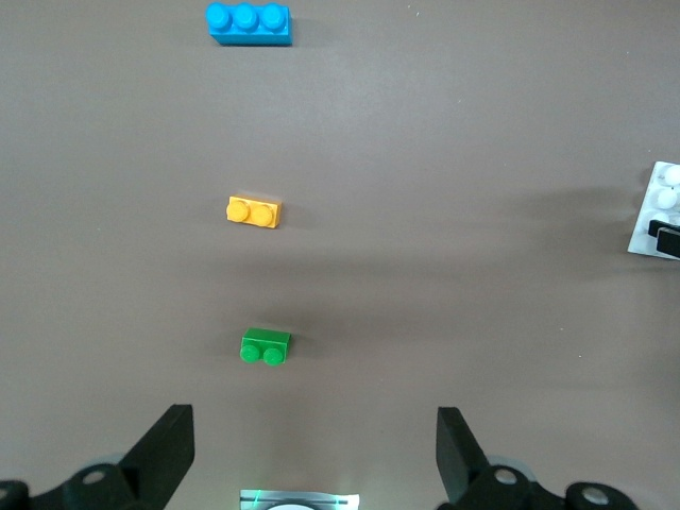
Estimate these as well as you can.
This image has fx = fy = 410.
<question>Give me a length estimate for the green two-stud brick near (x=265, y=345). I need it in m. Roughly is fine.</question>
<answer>I'd guess 0.06 m.</answer>
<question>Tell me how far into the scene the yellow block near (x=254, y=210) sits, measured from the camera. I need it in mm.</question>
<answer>Estimated at 531 mm.</answer>
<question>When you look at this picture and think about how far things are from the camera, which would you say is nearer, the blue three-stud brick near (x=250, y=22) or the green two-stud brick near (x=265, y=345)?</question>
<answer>The blue three-stud brick is closest.</answer>
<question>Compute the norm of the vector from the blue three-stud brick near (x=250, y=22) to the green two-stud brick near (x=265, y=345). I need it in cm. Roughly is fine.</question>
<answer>Somewhere around 41 cm.</answer>
